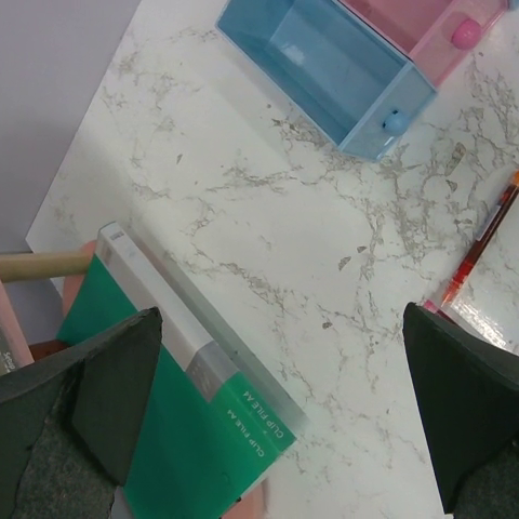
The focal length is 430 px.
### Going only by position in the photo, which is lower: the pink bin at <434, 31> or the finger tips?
The finger tips.

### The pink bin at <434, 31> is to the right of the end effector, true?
Yep.

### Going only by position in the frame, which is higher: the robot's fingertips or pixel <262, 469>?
The robot's fingertips.

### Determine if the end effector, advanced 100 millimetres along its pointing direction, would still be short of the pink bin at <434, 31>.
Yep.

